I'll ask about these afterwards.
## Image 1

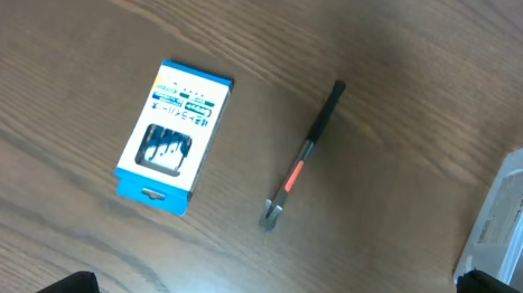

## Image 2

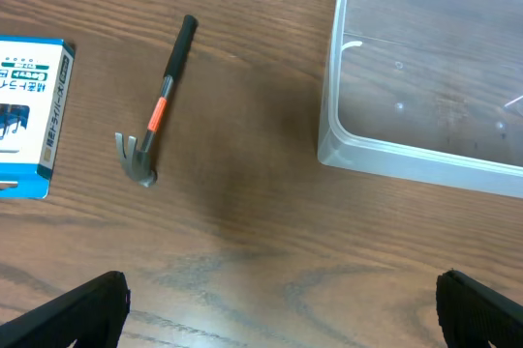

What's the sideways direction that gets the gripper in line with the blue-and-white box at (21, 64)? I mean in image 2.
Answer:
left
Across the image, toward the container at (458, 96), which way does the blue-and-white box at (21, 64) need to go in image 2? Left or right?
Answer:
right
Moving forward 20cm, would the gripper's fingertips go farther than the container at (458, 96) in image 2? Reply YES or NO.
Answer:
NO
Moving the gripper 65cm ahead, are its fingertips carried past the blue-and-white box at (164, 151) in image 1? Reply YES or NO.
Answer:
YES
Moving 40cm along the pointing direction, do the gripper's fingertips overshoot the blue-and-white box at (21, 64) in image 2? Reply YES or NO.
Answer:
YES
